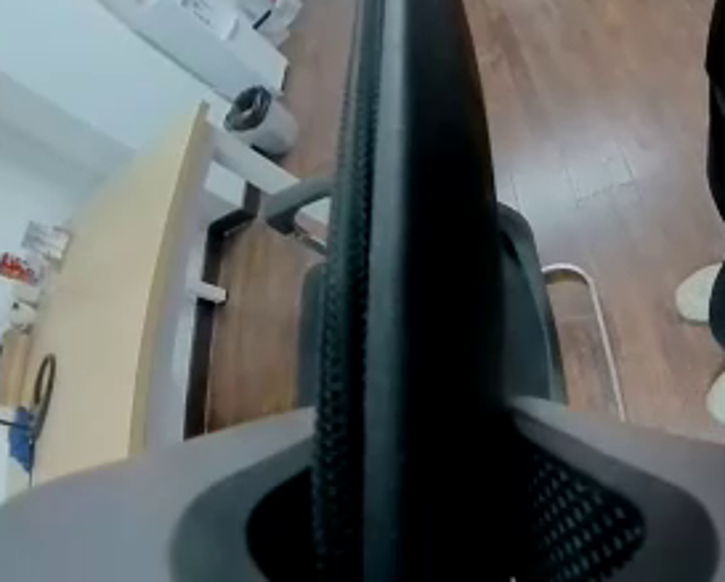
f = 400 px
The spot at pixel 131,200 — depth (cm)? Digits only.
86.6
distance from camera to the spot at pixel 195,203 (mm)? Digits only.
750
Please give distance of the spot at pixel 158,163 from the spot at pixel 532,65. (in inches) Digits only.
47.1
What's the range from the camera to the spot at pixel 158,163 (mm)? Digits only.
824
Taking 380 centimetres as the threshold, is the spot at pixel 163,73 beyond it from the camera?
no
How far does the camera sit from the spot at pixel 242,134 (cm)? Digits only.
178.1
